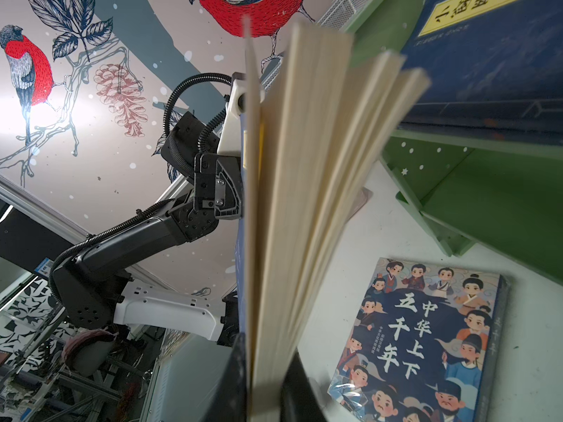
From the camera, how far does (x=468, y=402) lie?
10.93 inches

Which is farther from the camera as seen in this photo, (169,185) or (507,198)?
(169,185)

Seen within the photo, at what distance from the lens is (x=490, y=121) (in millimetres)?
145

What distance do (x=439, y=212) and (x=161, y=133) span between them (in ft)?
2.110

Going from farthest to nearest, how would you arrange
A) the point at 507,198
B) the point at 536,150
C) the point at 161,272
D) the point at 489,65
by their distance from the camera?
the point at 161,272
the point at 507,198
the point at 489,65
the point at 536,150

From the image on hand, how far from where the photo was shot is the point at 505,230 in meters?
0.265

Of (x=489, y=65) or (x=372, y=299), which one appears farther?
(x=372, y=299)

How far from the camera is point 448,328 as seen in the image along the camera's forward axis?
1.087ft

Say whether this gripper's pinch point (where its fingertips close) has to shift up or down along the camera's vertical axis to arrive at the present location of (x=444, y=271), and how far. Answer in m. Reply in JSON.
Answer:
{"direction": "down", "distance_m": 0.036}

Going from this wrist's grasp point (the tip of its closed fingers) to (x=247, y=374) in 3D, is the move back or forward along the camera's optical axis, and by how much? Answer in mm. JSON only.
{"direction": "back", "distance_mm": 28}

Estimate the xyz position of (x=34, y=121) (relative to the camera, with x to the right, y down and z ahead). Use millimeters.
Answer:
(-623, -211, 544)

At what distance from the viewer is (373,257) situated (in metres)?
0.513

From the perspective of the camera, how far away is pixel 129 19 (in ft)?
1.722

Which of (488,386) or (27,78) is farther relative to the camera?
(27,78)

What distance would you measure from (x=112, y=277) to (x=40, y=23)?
1.882 feet

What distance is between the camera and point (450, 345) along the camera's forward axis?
12.60 inches

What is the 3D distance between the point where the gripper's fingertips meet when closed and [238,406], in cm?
3.4

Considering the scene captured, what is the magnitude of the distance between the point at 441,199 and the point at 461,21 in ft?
0.654

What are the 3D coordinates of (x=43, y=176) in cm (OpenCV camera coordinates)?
(-64.5, -8.8, 58.8)

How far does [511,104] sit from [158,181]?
2.350ft

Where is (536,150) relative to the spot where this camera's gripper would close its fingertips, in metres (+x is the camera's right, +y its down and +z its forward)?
(0.143, -0.079, 0.042)

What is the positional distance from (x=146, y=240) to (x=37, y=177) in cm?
51.7

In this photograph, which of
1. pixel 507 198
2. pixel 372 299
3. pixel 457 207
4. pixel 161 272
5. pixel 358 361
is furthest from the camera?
pixel 161 272

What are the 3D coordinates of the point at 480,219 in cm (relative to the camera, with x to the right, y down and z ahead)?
(22.3, 0.8, 28.8)

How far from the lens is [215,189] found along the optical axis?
27.0 cm

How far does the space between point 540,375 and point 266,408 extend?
1.195ft

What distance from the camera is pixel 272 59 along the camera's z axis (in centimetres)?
62.4
